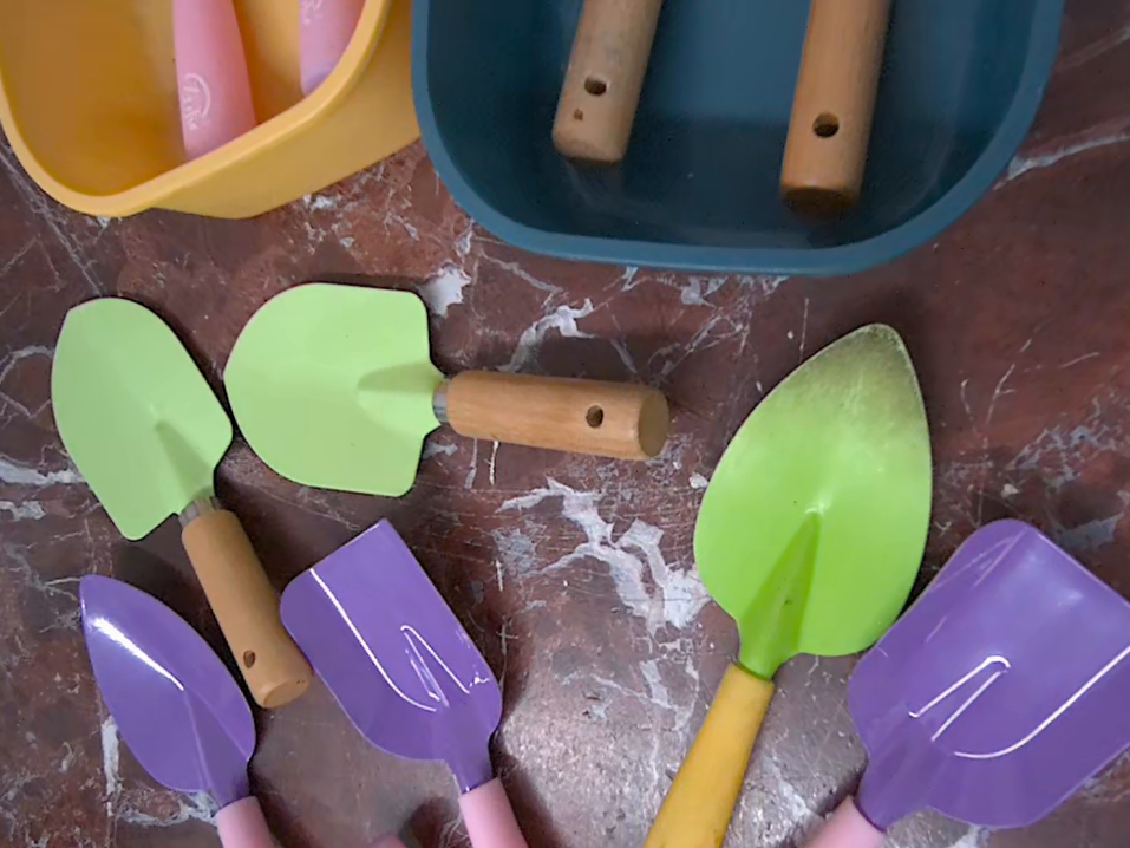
- If y counts upward from the bottom of the image, does max(y of the green shovel at pixel (820, 495), y of the purple blade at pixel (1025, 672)) equal the y of the green shovel at pixel (820, 495)?
Options: no | yes
- yes
- Shifting the purple shovel at pixel (182, 717) which way, left or right in the camera view, would widen the horizontal gap between it and the green shovel at pixel (820, 495)?
Options: right | left
- left
- In a horizontally flipped copy of this photo, which side of the green shovel at pixel (820, 495) would the purple shovel at pixel (182, 717) be on: left or right?
Options: right | left
- right
- Would pulling the purple blade to the right bring it closer to the centre of the photo?
Options: no | yes
- no
- If the camera faces along -z, as in OpenGL, which would have the smaller z coordinate, the purple shovel at pixel (182, 717) or the purple blade?
Options: the purple blade | the purple shovel
- the purple shovel
- If the lens is focused on the purple blade, should I tell the photographer to turn the focus nearer or farther to sharpen the purple shovel at pixel (182, 717)?
Options: nearer | farther
- farther
